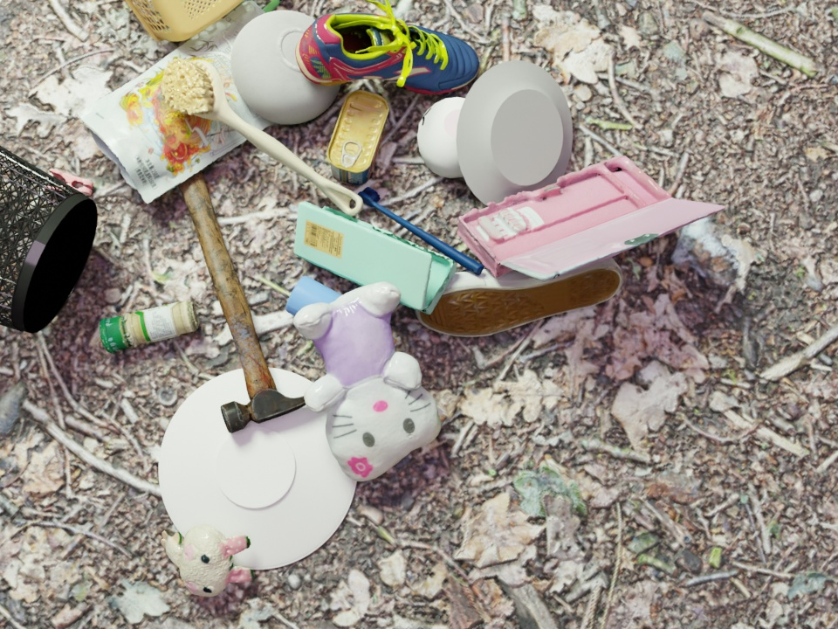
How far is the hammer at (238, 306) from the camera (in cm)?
93.2
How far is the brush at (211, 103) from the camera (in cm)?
92.0
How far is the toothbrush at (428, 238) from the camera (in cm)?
92.1
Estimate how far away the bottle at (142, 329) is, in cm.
92.9
